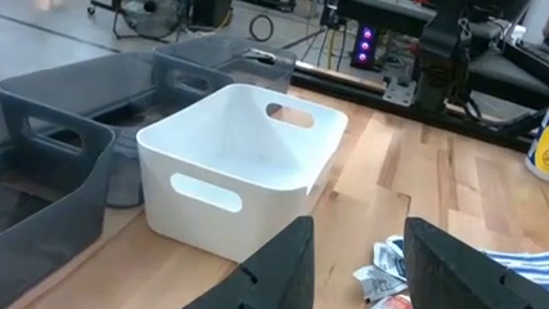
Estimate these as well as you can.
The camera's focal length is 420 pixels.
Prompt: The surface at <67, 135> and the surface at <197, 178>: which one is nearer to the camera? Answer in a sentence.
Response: Comparing the surface at <67, 135> with the surface at <197, 178>, the nearer to the camera is the surface at <197, 178>.

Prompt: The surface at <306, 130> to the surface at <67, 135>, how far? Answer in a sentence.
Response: The direct distance between the surface at <306, 130> and the surface at <67, 135> works out to 0.228 m.

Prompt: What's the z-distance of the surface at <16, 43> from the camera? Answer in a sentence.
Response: In this image, the depth of the surface at <16, 43> is roughly 2.893 m.

